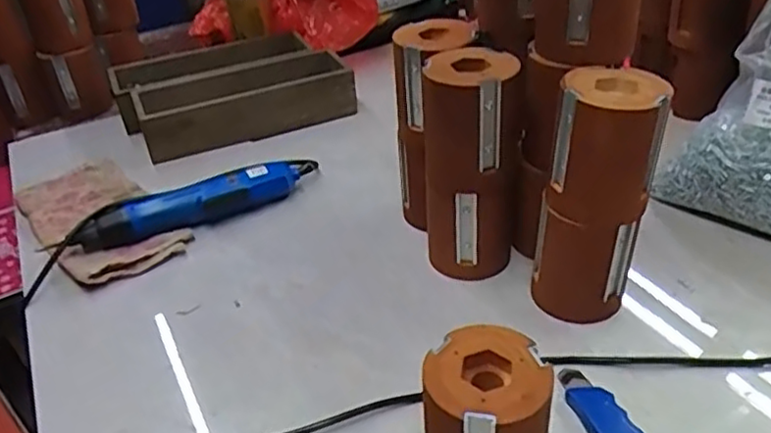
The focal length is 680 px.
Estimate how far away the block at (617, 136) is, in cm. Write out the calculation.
Edges: (609, 67), (609, 224)
Physical size across the view ≈ 12.1 cm
Size in the image = 224 − 67 = 157 px
Depth = focal length × physical size ÷ size in the image = 680 × 12.1 ÷ 157 = 52.4 cm
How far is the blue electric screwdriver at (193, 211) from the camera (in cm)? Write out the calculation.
Edges: (71, 237), (317, 168)
Physical size across the view ≈ 27.7 cm
Size in the image = √((317 − 71)² + (237 − 168)²) = 255 px
Depth = focal length × physical size ÷ size in the image = 680 × 27.7 ÷ 255 = 73.9 cm
